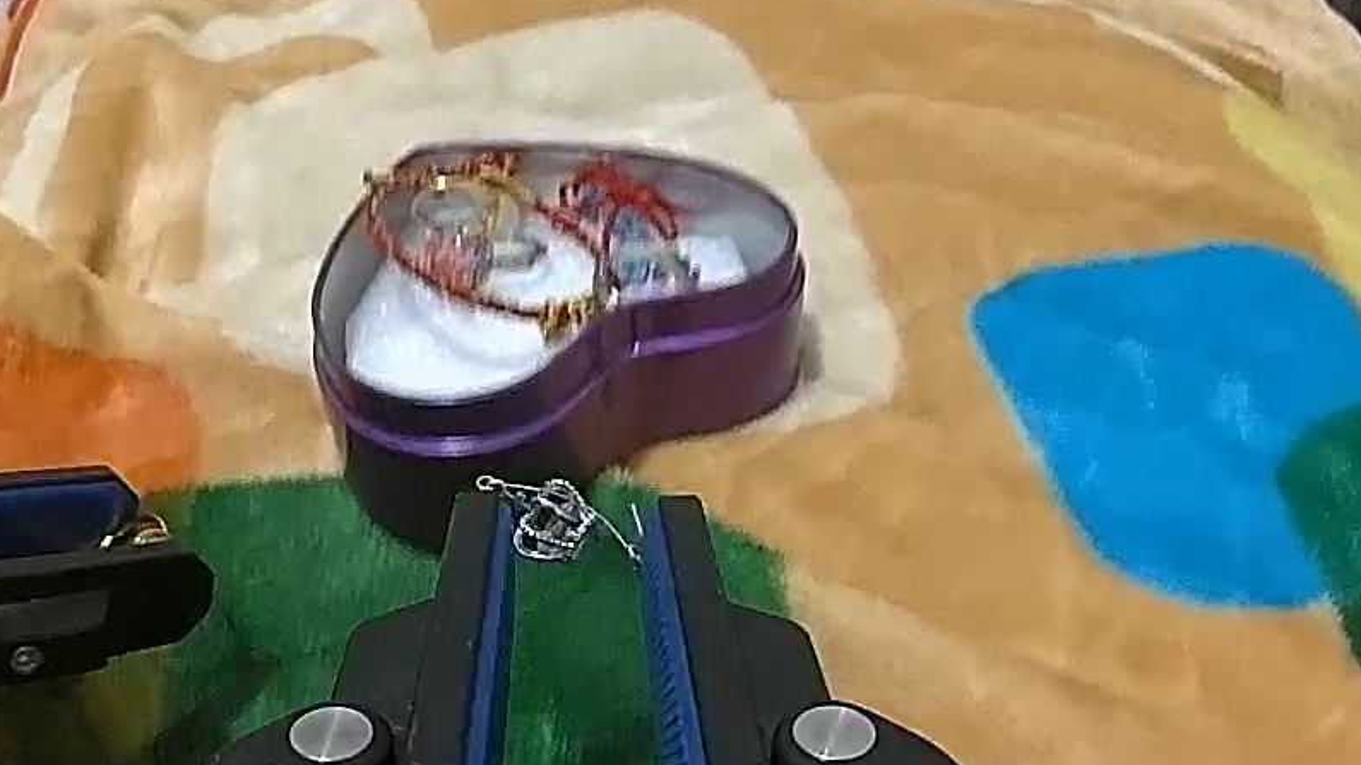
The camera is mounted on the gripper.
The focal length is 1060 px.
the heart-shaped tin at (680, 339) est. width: 0.102 m
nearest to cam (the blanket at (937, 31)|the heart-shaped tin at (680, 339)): The heart-shaped tin
